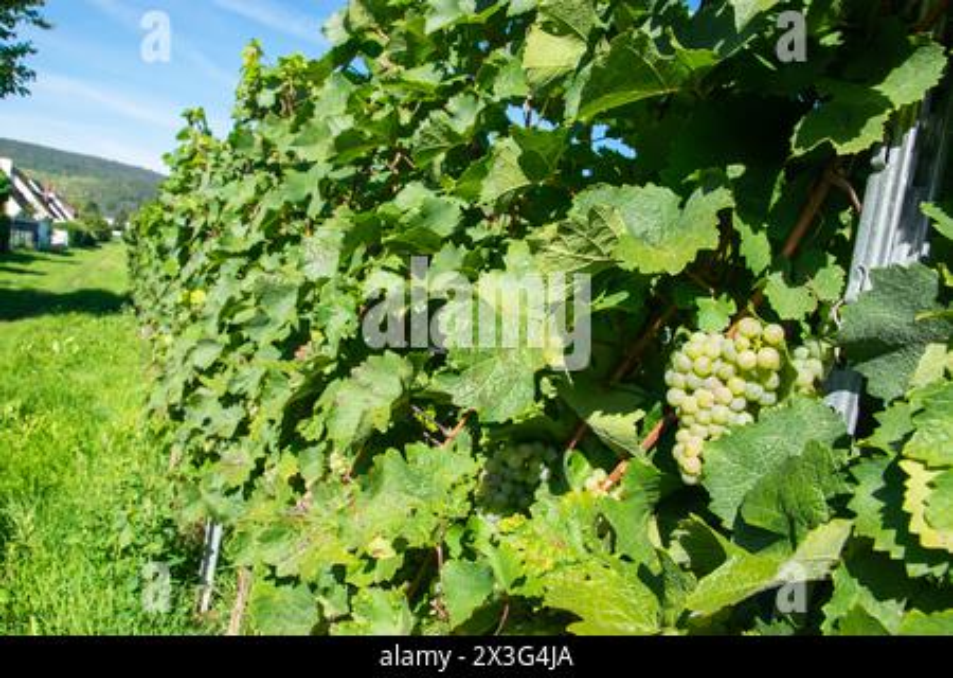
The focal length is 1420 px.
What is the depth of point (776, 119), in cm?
113.5
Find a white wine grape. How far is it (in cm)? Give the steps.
Location: (725, 386)
Edges: (672, 454), (780, 327)
Span in pixels = √((780 − 672)² + (454 − 327)²) = 167 px
True span ≈ 12.8 cm
Distance = focal length × true span ÷ span in pixels = 1420 × 12.8 ÷ 167 = 108.8 cm
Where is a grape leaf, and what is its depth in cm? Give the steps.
Location: (655, 223)
Edges: (574, 212), (716, 232)
Span in pixels = √((716 − 574)² + (232 − 212)²) = 143 px
True span ≈ 11.2 cm
Distance = focal length × true span ÷ span in pixels = 1420 × 11.2 ÷ 143 = 111.2 cm
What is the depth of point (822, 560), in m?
1.000
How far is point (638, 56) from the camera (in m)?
1.090
